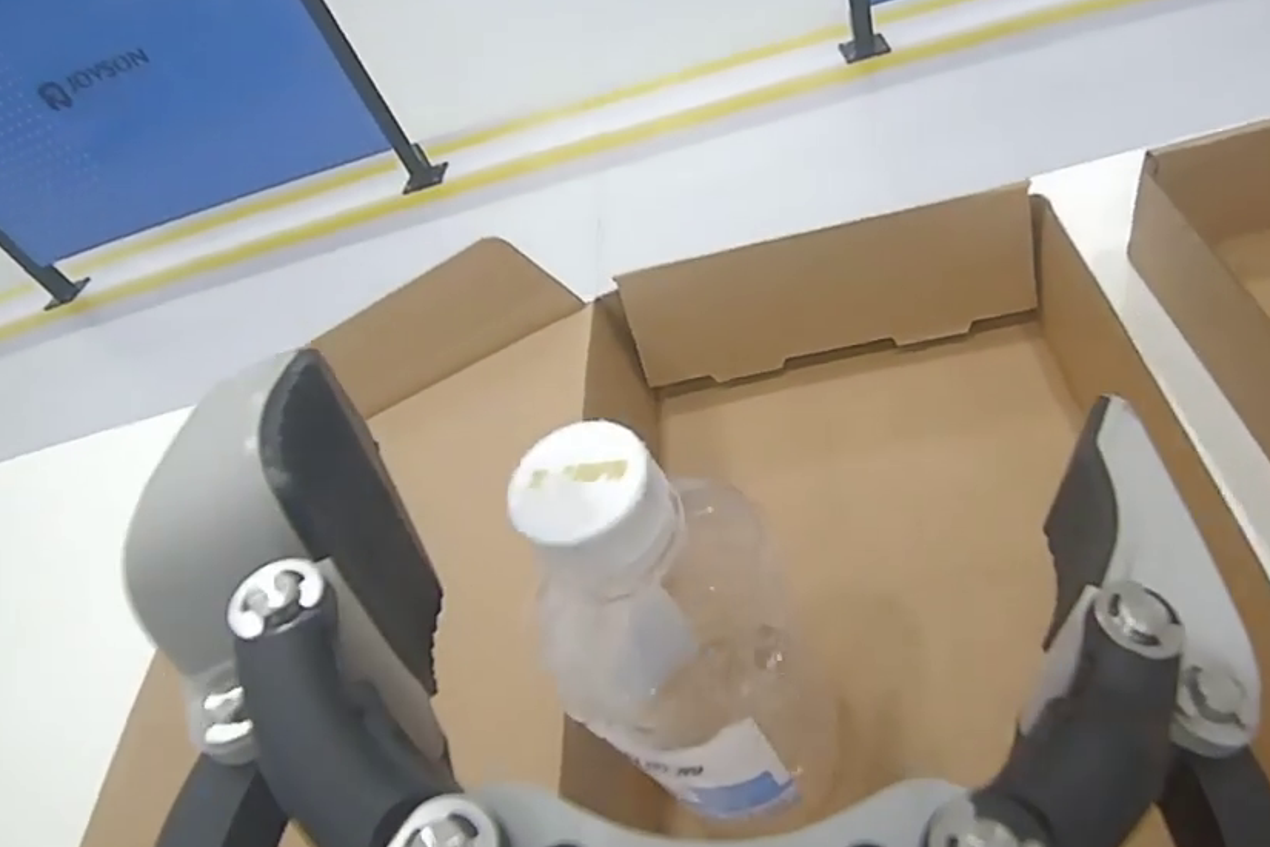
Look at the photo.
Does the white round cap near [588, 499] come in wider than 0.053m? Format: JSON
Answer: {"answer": false}
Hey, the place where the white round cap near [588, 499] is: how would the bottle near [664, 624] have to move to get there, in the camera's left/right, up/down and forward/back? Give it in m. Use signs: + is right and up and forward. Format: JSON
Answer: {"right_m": -0.013, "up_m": 0.030, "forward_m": -0.017}
